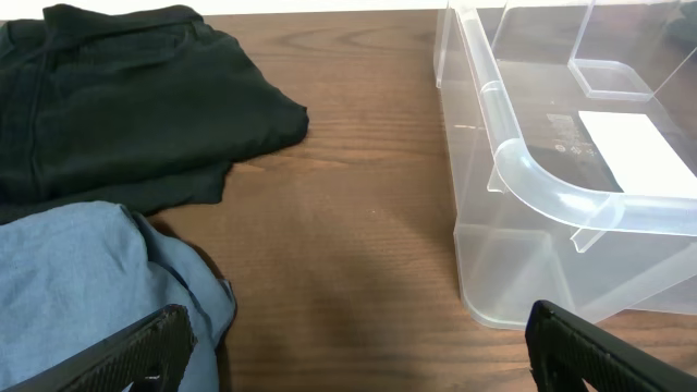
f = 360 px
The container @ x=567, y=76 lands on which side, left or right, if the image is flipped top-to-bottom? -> right
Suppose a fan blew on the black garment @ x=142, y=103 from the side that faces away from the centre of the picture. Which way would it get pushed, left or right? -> right
